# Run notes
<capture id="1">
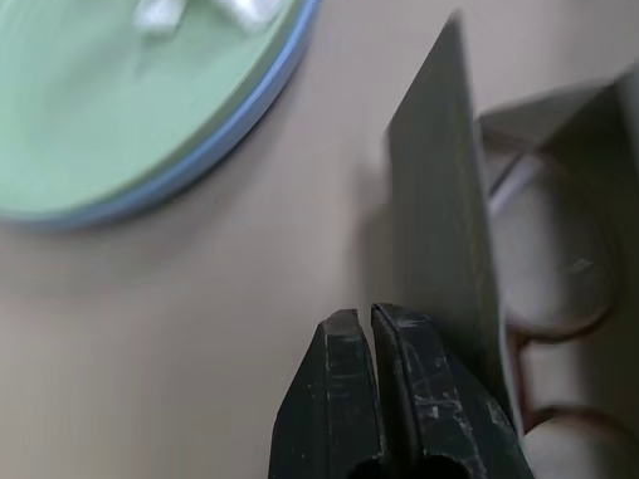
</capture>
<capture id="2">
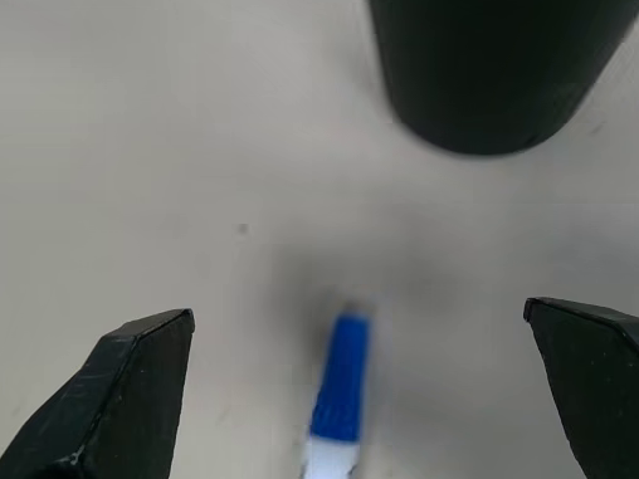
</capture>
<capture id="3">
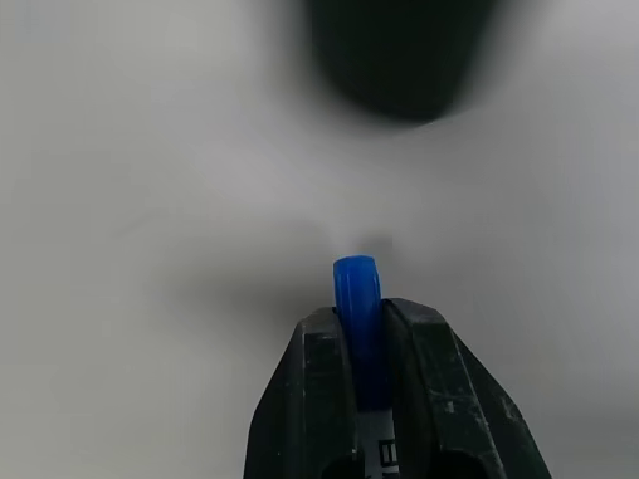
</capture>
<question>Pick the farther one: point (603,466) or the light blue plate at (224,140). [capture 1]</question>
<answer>light blue plate at (224,140)</answer>
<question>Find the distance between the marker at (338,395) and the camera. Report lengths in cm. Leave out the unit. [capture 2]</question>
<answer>13.2</answer>
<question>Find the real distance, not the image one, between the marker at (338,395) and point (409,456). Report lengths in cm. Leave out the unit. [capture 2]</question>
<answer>2.6</answer>
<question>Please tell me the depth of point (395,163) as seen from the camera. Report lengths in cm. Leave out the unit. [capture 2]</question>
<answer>16.0</answer>
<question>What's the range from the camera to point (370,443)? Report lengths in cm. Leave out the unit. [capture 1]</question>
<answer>6.2</answer>
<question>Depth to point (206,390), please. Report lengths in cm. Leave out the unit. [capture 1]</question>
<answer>15.7</answer>
